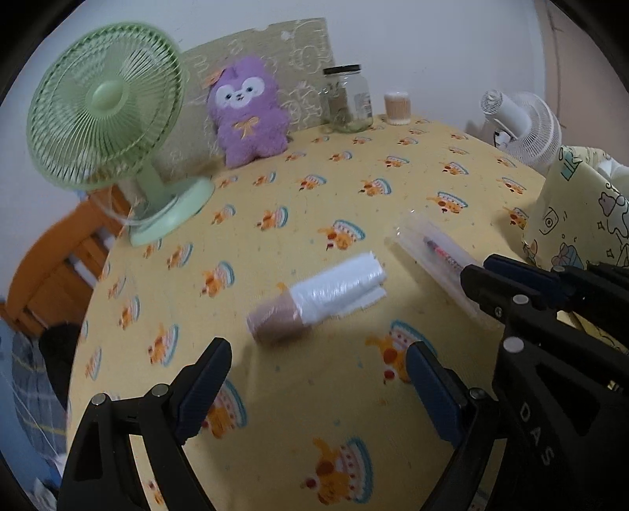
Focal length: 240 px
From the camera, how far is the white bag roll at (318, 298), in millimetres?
That's 151 mm.
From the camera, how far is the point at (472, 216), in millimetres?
That's 193 mm.
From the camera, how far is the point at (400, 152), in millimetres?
That's 308 mm.
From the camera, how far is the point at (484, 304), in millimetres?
That's 91 mm.
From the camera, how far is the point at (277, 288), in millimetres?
That's 184 mm.
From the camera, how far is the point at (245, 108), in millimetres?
That's 332 mm.
